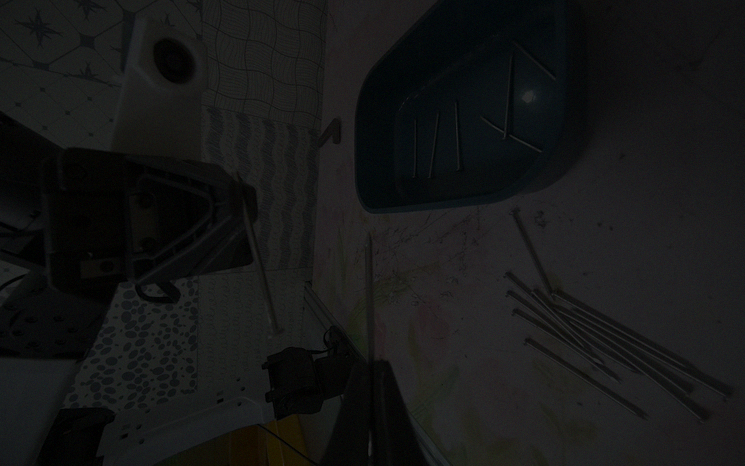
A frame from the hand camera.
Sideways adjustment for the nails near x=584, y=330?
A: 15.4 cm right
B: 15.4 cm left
A
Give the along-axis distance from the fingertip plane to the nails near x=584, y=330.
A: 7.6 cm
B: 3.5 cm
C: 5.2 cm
A
